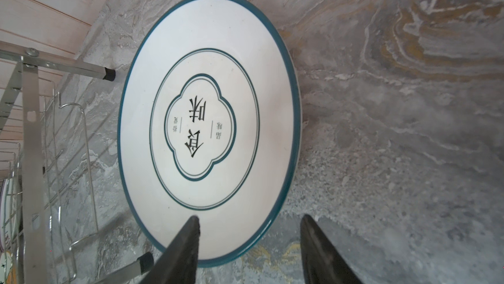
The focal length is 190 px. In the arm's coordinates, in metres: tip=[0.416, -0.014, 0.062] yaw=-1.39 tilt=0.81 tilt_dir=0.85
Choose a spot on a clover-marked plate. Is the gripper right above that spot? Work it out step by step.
Clover-marked plate: pixel (209, 119)
Spot straight below the gripper: (246, 226)
Gap right in the image ≈ -0.066 m
Gap up in the image ≈ 0.057 m
Image right, in the arm's axes = (cos(yaw), sin(yaw)) = (cos(-1.39), sin(-1.39)) = (0.180, -0.984)
Image up, in the arm's axes = (-sin(yaw), cos(yaw)) = (0.984, 0.180)
Move = gap right × image right + gap up × image up = -0.066 × (0.180, -0.984) + 0.057 × (0.984, 0.180) = (0.044, 0.075) m
Goal = tip + move = (0.416, -0.014) + (0.044, 0.075) = (0.460, 0.061) m
Length of the move = √(0.044² + 0.075²) = 0.087 m
Lined up (within 0.02 m)? 0.087 ≥ 0.02, so no
